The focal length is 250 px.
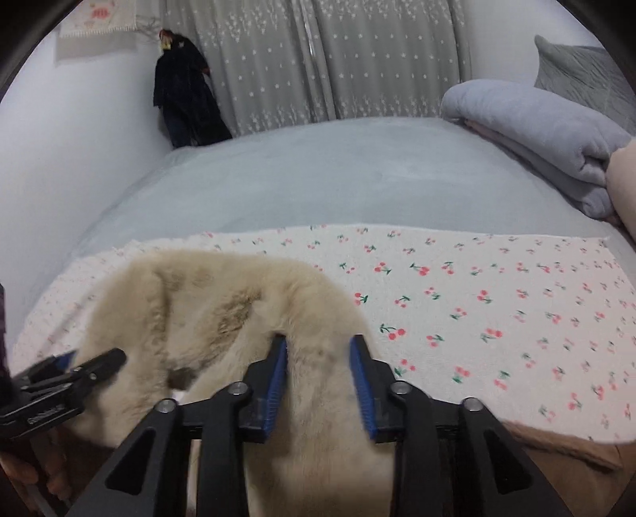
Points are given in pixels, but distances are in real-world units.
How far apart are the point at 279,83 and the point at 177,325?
1965mm

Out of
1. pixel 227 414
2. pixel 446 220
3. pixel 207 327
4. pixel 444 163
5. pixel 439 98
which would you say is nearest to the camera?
pixel 227 414

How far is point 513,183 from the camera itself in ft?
1.160

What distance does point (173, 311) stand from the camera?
13.5 cm

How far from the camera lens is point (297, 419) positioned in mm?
91

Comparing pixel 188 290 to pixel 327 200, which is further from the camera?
pixel 327 200

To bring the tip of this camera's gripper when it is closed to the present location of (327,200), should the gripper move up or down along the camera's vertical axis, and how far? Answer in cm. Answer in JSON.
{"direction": "up", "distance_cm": 15.5}

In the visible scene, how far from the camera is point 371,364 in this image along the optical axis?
0.091m

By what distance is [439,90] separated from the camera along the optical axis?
4.205 ft

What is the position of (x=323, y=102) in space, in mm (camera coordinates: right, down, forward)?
(31, -1315, 1518)

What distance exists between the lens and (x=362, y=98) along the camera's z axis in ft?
4.808

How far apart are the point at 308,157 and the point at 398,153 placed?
22.8 cm

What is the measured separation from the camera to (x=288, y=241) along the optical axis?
0.271 meters

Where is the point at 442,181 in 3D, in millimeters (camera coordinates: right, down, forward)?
(229, -175, 389)

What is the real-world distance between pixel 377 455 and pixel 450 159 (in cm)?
59.8

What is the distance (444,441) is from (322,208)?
0.337 metres

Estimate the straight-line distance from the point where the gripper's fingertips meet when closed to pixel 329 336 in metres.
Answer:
0.015

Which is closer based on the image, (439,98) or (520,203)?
(520,203)

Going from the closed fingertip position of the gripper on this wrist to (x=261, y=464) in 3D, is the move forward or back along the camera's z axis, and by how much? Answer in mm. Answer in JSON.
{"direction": "back", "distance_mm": 48}

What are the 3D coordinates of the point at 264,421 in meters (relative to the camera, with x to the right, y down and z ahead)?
(-0.017, 0.044, 0.063)

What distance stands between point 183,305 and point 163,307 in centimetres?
1.5

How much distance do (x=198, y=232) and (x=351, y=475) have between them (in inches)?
15.37

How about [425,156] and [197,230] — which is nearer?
[197,230]

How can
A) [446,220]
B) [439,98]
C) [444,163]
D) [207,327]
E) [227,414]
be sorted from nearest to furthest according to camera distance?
[227,414], [207,327], [446,220], [444,163], [439,98]

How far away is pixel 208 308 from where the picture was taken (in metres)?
0.132

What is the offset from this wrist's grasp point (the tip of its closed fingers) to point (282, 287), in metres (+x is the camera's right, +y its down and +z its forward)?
(-0.022, -0.030, 0.006)

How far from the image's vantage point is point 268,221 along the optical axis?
347mm
